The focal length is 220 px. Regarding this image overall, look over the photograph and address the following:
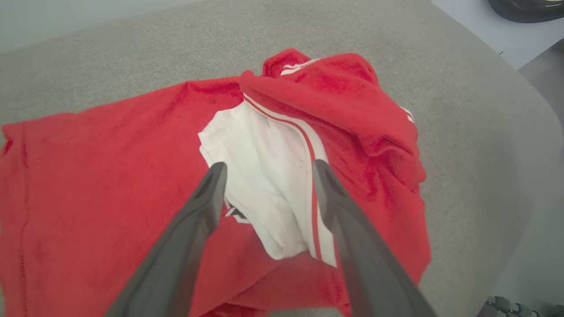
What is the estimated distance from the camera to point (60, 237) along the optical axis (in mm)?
140

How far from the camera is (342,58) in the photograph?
168mm

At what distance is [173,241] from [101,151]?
159mm

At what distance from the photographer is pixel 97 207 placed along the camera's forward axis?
0.153 m

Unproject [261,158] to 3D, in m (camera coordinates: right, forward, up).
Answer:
(-0.015, 0.173, -0.005)

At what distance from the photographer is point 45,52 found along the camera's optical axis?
0.227 m

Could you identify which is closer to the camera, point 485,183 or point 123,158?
point 123,158

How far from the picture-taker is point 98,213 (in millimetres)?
151

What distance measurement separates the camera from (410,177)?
0.135 meters

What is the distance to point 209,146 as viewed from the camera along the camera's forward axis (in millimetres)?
179

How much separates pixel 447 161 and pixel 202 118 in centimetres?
26.2

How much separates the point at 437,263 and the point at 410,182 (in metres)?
0.112

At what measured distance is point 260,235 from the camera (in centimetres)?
13.6

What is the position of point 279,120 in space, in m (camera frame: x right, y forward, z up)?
(-0.001, 0.179, 0.026)

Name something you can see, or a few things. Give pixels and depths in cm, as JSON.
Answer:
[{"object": "white sleeve", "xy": [259, 176], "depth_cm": 17.1}]

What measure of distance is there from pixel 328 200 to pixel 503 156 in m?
0.318

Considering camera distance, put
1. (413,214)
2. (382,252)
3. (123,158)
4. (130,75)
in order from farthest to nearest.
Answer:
(130,75) → (123,158) → (413,214) → (382,252)

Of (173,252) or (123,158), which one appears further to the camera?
(123,158)
